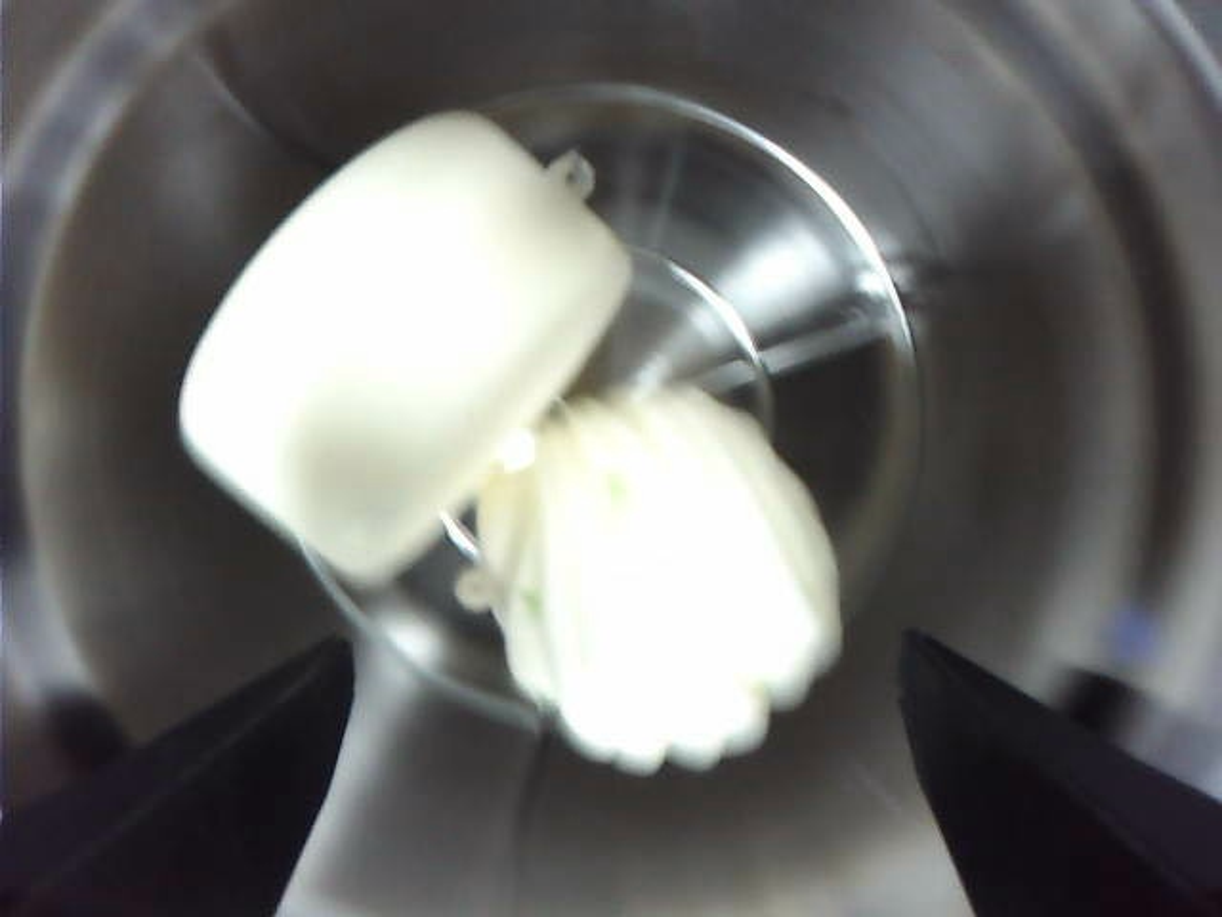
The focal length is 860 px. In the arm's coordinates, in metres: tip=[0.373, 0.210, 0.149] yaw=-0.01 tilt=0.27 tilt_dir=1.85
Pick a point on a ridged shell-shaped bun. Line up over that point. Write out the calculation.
Ridged shell-shaped bun: pixel (659, 575)
Going straight down, the gripper lands at: (642, 610)
Error right in the picture ~ 0.003 m
Error up in the picture ~ 0.006 m
Picture right, in the arm's axes = (cos(yaw), sin(yaw)) = (cos(-0.01), sin(-0.01)) = (1.000, -0.010)
Picture up, in the arm's axes = (-sin(yaw), cos(yaw)) = (0.010, 1.000)
Move = error right * picture right + error up * picture up = 0.003 * (1.000, -0.010) + 0.006 * (0.010, 1.000) = (0.003, 0.006) m
Target = tip + move = (0.373, 0.210) + (0.003, 0.006) = (0.376, 0.216) m
Length of the move = sqrt(0.003**2 + 0.006**2) = 0.007 m
Lined up to begin with (within 0.02 m)? 0.007 < 0.02, so yes
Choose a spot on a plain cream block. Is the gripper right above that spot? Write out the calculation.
Plain cream block: pixel (403, 335)
Going straight down, the gripper lands at: (642, 610)
Error right in the picture ~ -0.037 m
Error up in the picture ~ 0.047 m
Picture right, in the arm's axes = (cos(yaw), sin(yaw)) = (cos(-0.01), sin(-0.01)) = (1.000, -0.010)
Picture up, in the arm's axes = (-sin(yaw), cos(yaw)) = (0.010, 1.000)
Move = error right * picture right + error up * picture up = -0.037 * (1.000, -0.010) + 0.047 * (0.010, 1.000) = (-0.037, 0.047) m
Target = tip + move = (0.373, 0.210) + (-0.037, 0.047) = (0.336, 0.257) m
Length of the move = sqrt((-0.037)**2 + 0.047**2) = 0.060 m
Lined up (within 0.02 m)? 0.060 >= 0.02, so no
